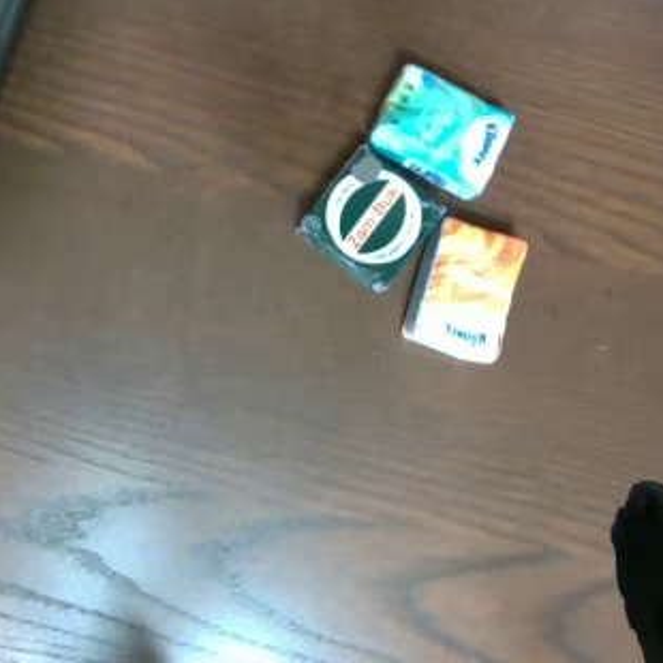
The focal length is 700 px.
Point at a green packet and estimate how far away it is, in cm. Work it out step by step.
Position in the image: (366, 225)
Opposite edges: (328, 186), (414, 253)
Size in the image = √((414 - 328)² + (253 - 186)²) = 109 px
True size ≈ 6.3 cm
Distance from the camera = focal length · true size / size in the image = 700 · 6.3 / 109 = 40.5 cm
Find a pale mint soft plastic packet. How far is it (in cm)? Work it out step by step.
Position in the image: (443, 131)
Opposite edges: (386, 104), (496, 161)
Size in the image = √((496 - 386)² + (161 - 104)²) = 124 px
True size ≈ 7.2 cm
Distance from the camera = focal length · true size / size in the image = 700 · 7.2 / 124 = 40.6 cm
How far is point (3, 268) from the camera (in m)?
0.407
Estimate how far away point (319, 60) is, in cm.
43.4
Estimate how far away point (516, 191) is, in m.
0.437
